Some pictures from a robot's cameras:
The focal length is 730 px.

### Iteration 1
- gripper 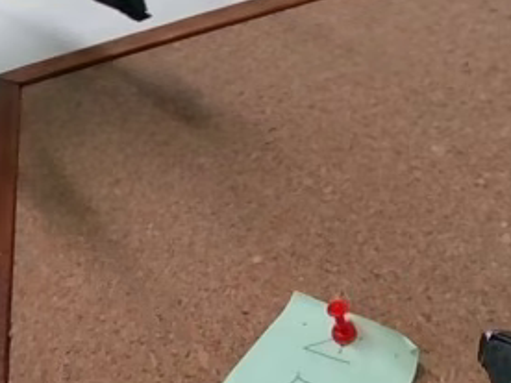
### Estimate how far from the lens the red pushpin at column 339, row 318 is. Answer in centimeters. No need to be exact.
Close to 23 centimetres.

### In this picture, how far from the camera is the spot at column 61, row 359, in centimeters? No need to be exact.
Depth: 24 centimetres.

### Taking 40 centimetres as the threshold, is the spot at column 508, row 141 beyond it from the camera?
no


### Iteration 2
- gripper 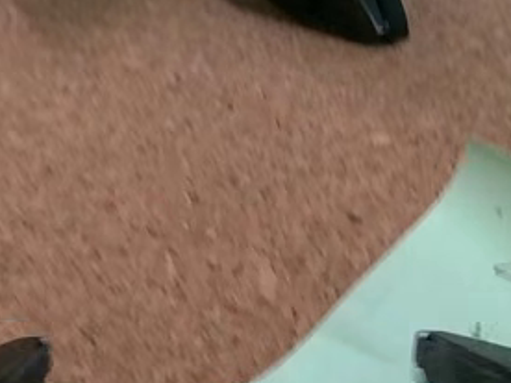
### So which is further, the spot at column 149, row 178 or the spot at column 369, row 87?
My answer is the spot at column 369, row 87.

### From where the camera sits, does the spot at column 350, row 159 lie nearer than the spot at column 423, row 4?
yes

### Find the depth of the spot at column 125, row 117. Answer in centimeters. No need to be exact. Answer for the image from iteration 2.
Looks like 16 centimetres.


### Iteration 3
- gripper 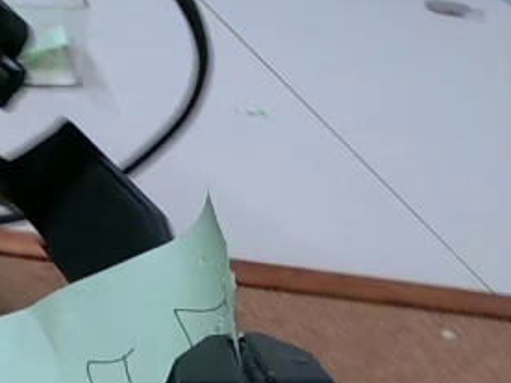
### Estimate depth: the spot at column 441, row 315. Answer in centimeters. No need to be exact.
33 centimetres or so.

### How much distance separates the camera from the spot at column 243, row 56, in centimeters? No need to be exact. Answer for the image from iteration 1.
That's 37 centimetres.

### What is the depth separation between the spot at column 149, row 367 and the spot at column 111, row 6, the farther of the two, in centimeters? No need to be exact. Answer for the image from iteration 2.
About 9 centimetres further away.

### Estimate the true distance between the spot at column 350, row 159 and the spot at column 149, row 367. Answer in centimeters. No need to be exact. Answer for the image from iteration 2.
Around 6 centimetres, point to point.

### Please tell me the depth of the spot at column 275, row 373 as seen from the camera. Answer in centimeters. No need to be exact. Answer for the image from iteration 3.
Roughly 8 centimetres from the viewpoint.

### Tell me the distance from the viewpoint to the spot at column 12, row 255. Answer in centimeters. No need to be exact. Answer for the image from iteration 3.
Approximately 30 centimetres.

